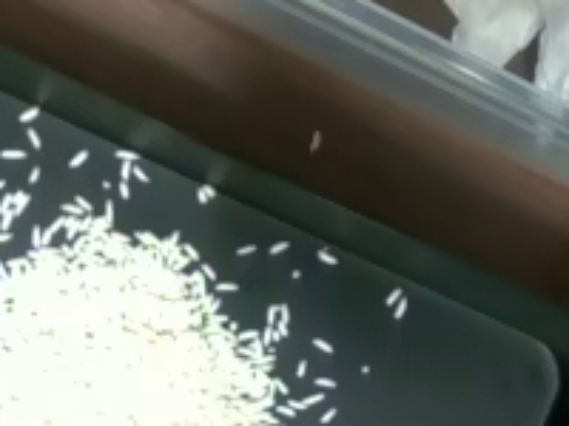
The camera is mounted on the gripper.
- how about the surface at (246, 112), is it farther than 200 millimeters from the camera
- Yep
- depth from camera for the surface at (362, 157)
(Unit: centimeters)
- 29.3 centimeters
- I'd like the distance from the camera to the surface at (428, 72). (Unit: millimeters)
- 210 millimeters
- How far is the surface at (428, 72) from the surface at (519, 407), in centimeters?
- 13.4 centimeters
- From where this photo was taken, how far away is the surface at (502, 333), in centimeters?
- 29.3 centimeters
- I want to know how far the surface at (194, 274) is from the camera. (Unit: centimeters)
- 28.6 centimeters
